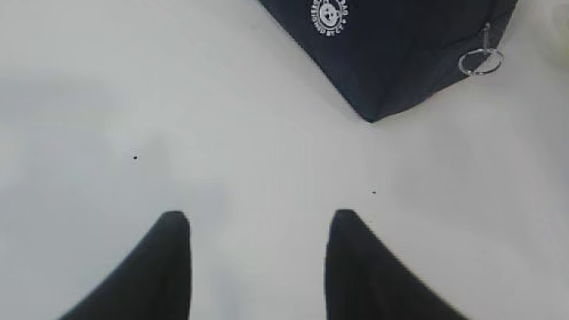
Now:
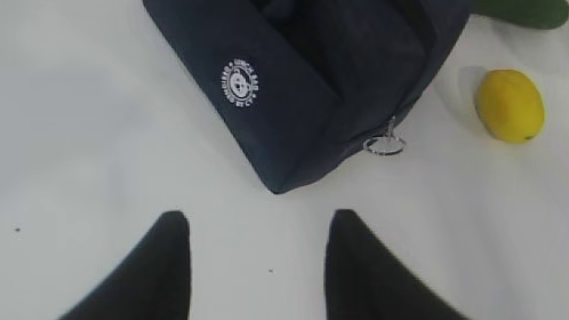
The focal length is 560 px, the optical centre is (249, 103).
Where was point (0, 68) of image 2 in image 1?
[106, 26]
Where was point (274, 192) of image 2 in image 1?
[368, 120]
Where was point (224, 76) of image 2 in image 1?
[313, 9]
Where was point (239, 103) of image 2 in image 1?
[330, 32]
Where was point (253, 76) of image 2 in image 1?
[341, 1]
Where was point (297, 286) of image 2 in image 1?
[399, 205]
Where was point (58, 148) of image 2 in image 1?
[161, 89]
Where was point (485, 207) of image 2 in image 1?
out of view
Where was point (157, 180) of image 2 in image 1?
[253, 114]
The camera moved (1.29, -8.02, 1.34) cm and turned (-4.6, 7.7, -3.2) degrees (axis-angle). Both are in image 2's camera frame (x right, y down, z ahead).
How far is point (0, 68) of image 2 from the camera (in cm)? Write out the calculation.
Match in image 1: (106, 26)
Lens distortion: small
Without the rotation = (106, 26) rotated by (4.6, -7.7, 3.2) degrees = (26, -36)
Disparity in y = -36 - 68 = -104 px
Pixels from centre = -36 - 103 = -139 px
Depth = (focal length * move down - pixels from centre * move ahead) / disparity = (560 * (-8.02) - (-139) * 1.34) / (-104) = (-4491.2 - (-186.26)) / (-104) = -4304.94 / (-104) = 41.4 cm
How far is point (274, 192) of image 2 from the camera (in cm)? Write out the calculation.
Match in image 1: (368, 120)
Lens distortion: small
Without the rotation = (368, 120) rotated by (4.6, -7.7, 3.2) degrees = (291, 79)
Disparity in y = 79 - 192 = -113 px
Pixels from centre = 79 - 103 = -24 px
Depth = (focal length * move down - pixels from centre * move ahead) / disparity = (560 * (-8.02) - (-24) * 1.34) / (-113) = (-4491.2 - (-32.16)) / (-113) = -4459.04 / (-113) = 39.5 cm
